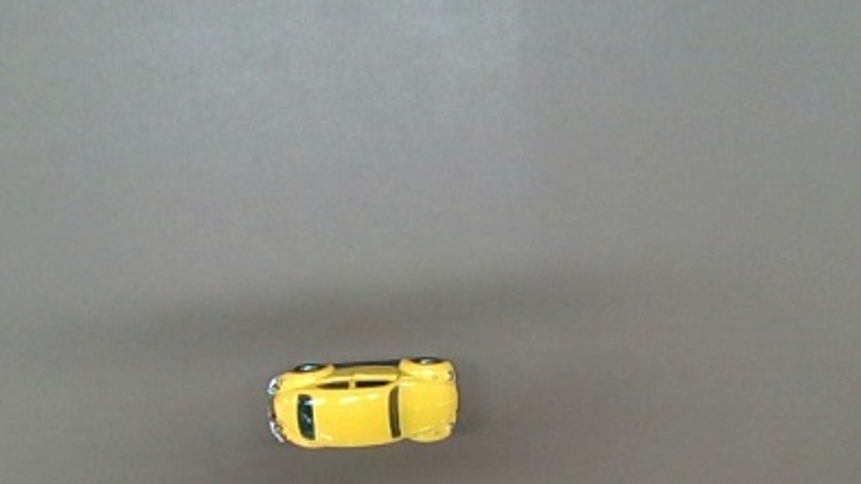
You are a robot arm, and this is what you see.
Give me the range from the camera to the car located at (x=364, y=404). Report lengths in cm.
That's 47.0 cm.
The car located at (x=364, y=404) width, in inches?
1.8 in or so.
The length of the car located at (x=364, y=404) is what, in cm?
11.0 cm or so.
